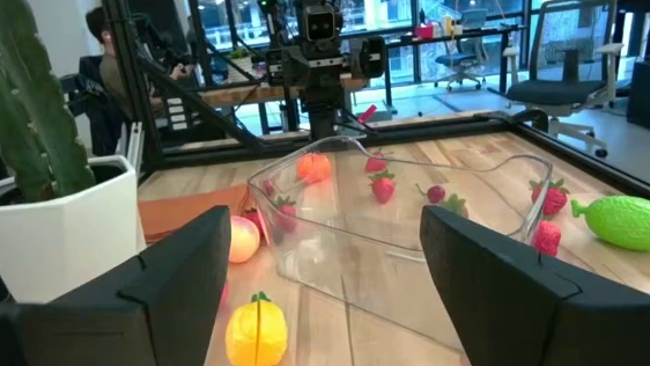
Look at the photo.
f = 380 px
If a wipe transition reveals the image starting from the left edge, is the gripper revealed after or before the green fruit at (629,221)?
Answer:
before
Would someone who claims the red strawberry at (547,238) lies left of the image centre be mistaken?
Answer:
yes
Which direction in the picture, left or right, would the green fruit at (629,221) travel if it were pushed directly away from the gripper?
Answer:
right
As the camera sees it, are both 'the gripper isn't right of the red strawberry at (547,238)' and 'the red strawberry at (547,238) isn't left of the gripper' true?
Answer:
yes
